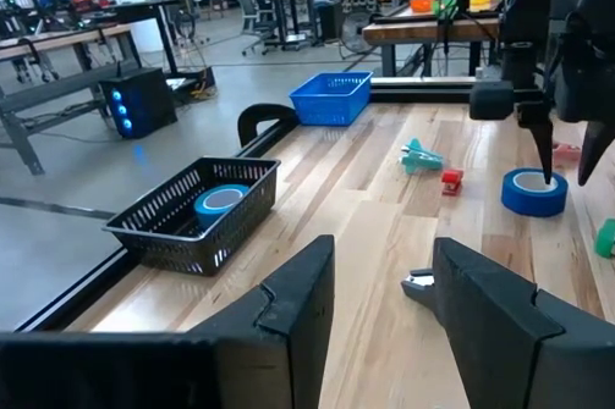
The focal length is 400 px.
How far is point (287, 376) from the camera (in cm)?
6.0
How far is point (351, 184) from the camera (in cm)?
49.2
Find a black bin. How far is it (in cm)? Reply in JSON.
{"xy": [198, 248], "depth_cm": 33.9}
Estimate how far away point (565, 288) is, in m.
0.310
